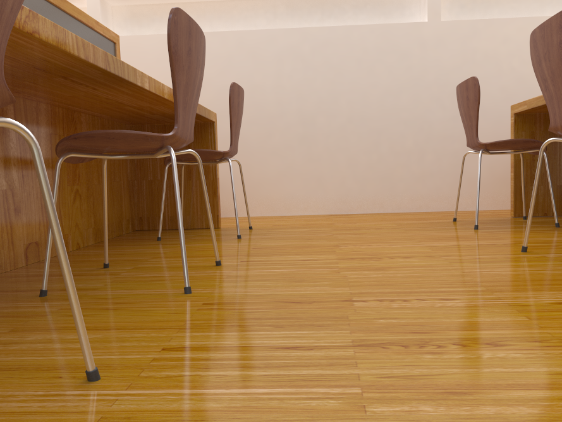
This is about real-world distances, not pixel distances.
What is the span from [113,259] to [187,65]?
823 millimetres

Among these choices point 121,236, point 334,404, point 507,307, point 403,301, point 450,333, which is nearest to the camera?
point 334,404

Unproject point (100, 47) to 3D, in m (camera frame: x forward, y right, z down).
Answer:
(2.72, -0.86, -0.79)

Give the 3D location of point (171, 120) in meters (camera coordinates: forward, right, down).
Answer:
(2.79, -0.54, -0.45)

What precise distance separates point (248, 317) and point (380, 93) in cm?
278

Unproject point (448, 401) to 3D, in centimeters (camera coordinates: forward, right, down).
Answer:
(67, 20, 23)

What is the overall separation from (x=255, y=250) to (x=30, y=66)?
0.99 meters

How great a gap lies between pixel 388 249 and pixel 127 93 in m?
1.04

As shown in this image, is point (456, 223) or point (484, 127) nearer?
point (456, 223)

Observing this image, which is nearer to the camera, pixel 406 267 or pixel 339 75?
pixel 406 267

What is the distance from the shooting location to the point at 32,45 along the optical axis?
1163mm

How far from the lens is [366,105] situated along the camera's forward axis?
3.62m

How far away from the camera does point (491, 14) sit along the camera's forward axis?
147 inches

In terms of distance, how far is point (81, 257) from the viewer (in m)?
2.03

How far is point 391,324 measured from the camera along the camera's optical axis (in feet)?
3.33

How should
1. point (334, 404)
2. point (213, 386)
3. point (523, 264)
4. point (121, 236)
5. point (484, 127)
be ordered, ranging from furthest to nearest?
point (484, 127)
point (121, 236)
point (523, 264)
point (213, 386)
point (334, 404)

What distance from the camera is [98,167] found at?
8.27 ft

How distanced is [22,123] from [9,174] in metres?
0.20

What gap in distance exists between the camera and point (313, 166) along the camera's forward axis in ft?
12.0

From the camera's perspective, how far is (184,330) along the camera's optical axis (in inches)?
40.4

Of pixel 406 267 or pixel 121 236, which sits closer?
pixel 406 267

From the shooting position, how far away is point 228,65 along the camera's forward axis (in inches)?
144

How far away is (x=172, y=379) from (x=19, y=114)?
4.67 ft
